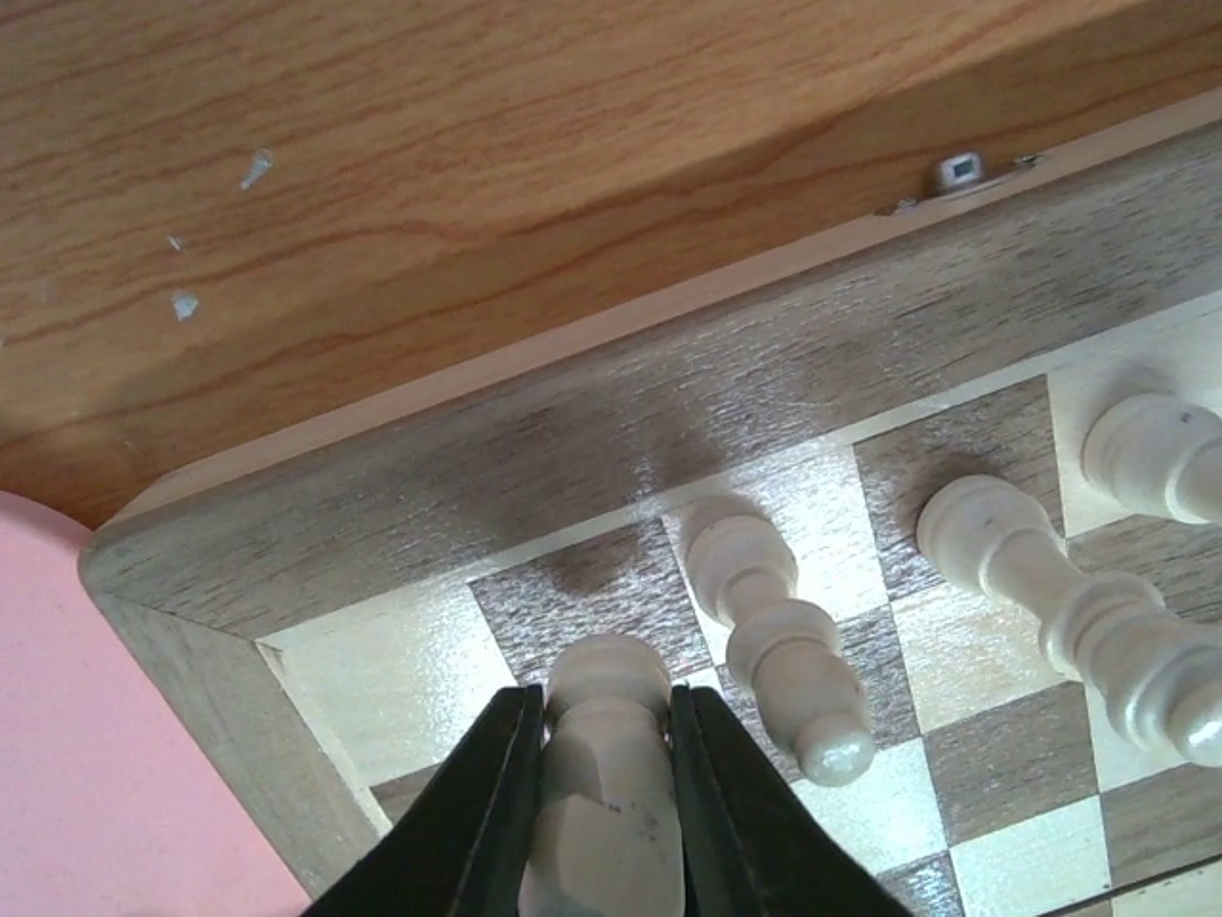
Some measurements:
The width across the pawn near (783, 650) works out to 14 mm.
